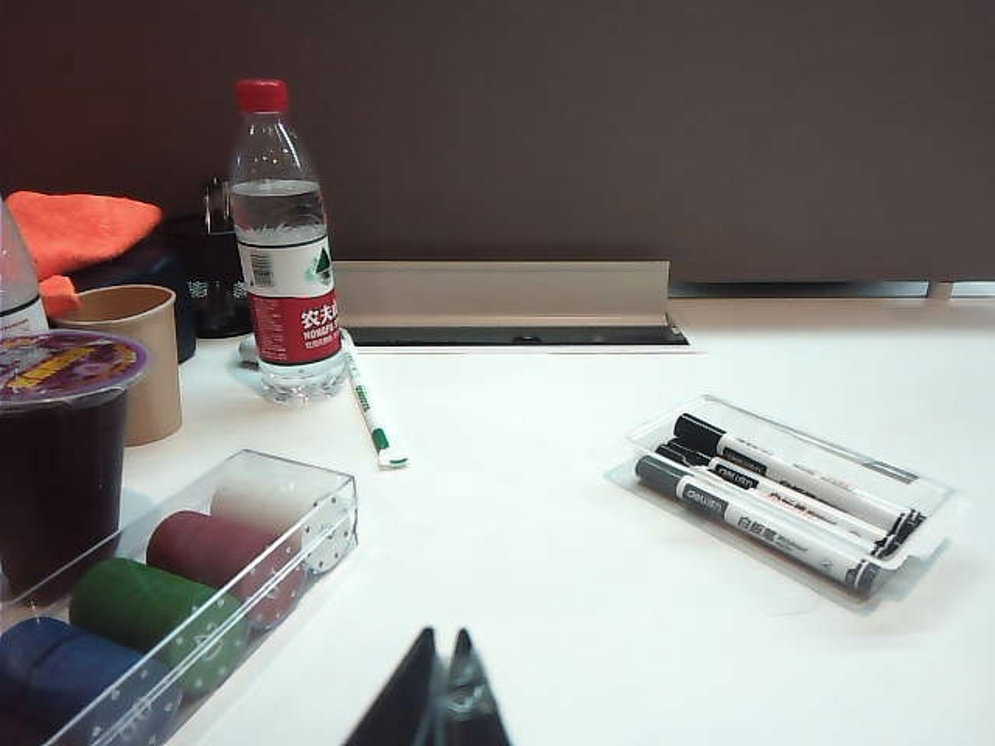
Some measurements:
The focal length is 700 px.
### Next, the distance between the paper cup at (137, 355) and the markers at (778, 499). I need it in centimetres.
34.2 cm

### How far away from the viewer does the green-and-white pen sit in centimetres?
50.7 cm

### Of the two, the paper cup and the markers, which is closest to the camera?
the paper cup

